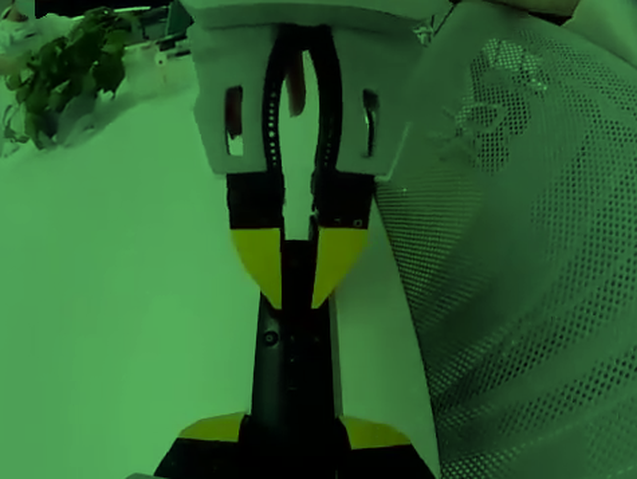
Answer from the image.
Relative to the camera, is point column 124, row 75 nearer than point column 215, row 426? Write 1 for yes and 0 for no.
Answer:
0
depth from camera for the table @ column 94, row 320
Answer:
~0.139 m
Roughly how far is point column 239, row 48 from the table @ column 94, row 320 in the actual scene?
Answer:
~0.180 m
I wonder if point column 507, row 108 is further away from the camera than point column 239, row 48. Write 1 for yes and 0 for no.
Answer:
1
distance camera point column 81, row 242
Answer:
~0.189 m
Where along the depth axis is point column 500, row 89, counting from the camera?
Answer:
~0.189 m
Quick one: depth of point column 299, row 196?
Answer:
~0.236 m
